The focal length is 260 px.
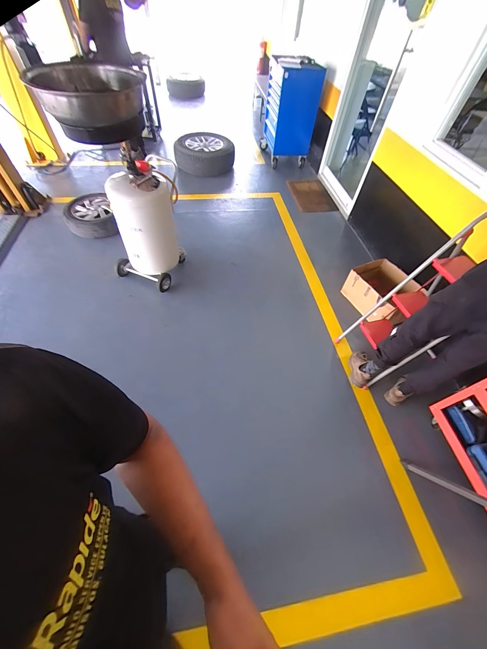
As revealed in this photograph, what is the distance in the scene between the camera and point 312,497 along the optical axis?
1592 mm

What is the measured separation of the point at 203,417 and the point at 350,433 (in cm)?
104.3

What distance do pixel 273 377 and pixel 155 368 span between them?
37.45 inches

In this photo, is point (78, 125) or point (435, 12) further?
point (435, 12)

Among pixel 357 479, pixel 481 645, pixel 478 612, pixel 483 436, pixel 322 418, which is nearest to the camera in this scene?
pixel 481 645

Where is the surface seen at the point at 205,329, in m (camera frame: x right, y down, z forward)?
(-0.305, 0.038, 2.062)

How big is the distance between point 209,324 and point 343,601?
1.67 m

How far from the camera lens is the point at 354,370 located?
5.424 ft

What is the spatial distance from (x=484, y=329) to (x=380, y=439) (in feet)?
2.86

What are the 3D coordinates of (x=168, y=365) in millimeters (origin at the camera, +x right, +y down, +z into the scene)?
(-588, 318, 2011)

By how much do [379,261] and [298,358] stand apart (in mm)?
991

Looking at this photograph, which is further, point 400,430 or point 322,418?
point 322,418

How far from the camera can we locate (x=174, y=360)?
6.646ft

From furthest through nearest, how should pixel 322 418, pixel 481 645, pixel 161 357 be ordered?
pixel 161 357
pixel 322 418
pixel 481 645

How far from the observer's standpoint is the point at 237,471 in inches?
70.98

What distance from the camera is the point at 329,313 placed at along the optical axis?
6.744ft

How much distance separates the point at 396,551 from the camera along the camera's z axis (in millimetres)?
1236

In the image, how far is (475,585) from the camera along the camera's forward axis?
117.1cm

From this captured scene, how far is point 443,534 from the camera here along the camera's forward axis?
1.39 meters

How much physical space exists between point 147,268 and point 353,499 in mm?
2059

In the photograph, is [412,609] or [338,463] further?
[338,463]

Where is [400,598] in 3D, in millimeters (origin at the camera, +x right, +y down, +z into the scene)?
(657, 1150, 1077)

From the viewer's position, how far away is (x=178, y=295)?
80.73 inches
